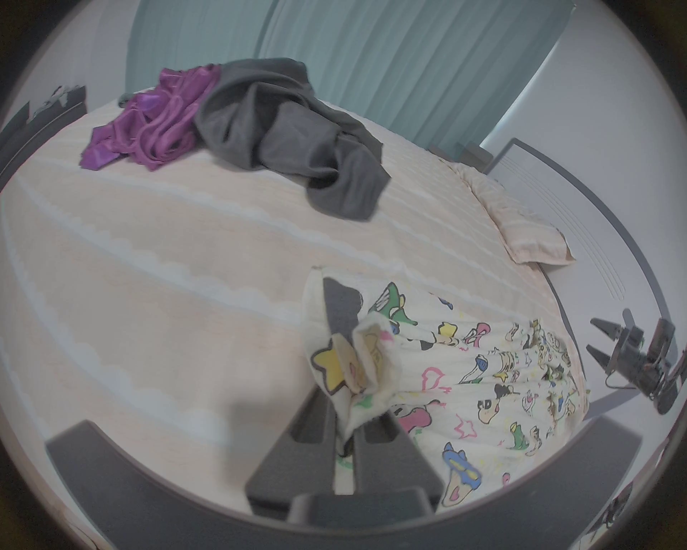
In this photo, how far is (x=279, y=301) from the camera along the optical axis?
0.120 m

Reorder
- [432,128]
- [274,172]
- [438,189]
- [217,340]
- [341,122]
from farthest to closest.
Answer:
[432,128] > [438,189] > [341,122] > [274,172] > [217,340]

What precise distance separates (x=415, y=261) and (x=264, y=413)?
0.198 metres

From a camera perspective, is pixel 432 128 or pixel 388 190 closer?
pixel 388 190

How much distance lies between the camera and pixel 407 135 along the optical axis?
1.162 m

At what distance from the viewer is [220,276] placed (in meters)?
0.111

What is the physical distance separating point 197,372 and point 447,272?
0.870 ft

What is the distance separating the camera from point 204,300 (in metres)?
0.098

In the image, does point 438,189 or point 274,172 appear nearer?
point 274,172

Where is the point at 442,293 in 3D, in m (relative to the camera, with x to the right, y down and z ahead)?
(0.112, 0.020, 0.194)

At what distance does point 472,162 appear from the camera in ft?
3.493

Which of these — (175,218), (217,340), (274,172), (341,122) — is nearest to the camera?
(217,340)

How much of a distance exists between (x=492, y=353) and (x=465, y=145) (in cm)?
177.5

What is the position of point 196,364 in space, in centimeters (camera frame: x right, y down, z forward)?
(-8.0, 4.8, 7.9)

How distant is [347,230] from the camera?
0.612 feet

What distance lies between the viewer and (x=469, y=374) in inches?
4.89

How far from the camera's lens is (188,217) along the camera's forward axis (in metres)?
0.121

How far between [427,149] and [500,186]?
72.8cm

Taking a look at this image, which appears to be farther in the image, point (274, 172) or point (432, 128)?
point (432, 128)

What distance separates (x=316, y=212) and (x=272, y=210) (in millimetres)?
44

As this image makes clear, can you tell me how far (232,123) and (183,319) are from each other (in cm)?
19.2

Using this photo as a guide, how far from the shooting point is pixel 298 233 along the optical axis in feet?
0.520

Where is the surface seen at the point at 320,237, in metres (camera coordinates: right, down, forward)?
(-0.021, -0.035, 0.166)
